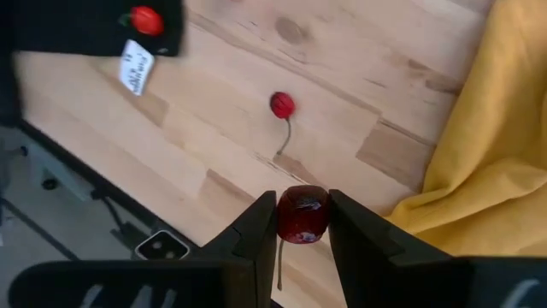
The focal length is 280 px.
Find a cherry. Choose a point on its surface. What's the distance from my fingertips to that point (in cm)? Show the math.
Where the fingertips would meet: at (304, 203), depth ≈ 10.9 cm
Cherry: at (301, 213), depth ≈ 9.6 cm
Forward = object depth - fingertip depth = 9.6 - 10.9 = -1.3 cm
Right of the fingertips ≈ -0.2 cm
Down from the fingertips ≈ 0.1 cm
Total distance = sqrt(forward^2 + right^2 + down^2) = sqrt((-1.3)^2 + (-0.2)^2 + 0.1^2) = 1.3 cm
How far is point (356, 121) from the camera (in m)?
0.23
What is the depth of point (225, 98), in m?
0.27
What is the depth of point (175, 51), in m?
0.28
